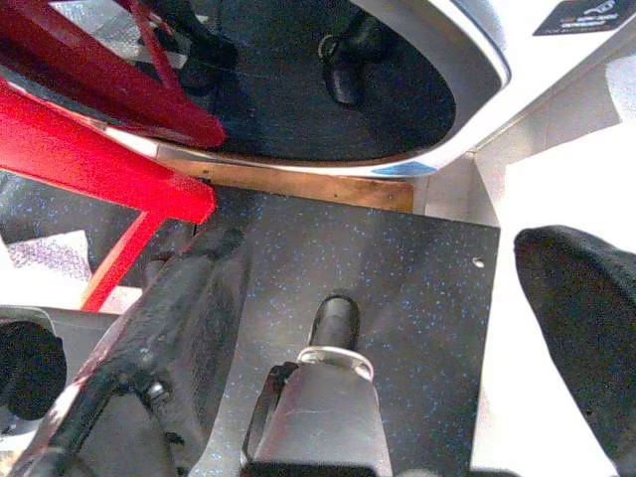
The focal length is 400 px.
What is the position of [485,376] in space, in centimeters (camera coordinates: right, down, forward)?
(25.6, 22.1, 61.7)

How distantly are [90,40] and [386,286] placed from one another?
48.7 cm

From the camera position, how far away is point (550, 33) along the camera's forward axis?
0.753 feet

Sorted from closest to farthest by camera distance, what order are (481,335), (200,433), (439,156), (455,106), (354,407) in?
(200,433) < (354,407) < (455,106) < (439,156) < (481,335)

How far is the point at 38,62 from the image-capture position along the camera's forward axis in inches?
13.68

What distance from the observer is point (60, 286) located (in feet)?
2.127

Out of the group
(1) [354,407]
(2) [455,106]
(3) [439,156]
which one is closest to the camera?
(1) [354,407]

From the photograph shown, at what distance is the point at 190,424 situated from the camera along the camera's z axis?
2.55 inches

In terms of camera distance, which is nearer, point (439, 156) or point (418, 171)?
point (439, 156)

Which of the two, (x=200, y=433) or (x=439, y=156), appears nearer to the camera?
(x=200, y=433)

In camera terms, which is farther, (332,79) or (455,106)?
(332,79)

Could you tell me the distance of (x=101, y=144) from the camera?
1.342ft

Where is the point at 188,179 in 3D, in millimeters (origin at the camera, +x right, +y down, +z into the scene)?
(-196, -80, 587)

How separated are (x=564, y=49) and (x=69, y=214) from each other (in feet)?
2.321

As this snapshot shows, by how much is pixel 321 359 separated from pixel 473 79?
216 mm

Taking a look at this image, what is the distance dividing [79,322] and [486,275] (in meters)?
0.550

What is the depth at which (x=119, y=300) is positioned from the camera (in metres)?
0.649

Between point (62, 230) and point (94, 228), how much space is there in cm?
5.7

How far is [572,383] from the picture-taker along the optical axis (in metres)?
0.081

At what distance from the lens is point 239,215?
64.7 cm

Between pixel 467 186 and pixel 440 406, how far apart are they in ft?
1.384

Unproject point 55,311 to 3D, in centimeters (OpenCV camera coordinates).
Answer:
(-23.7, 6.9, 35.2)

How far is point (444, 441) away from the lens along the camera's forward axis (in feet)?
2.013
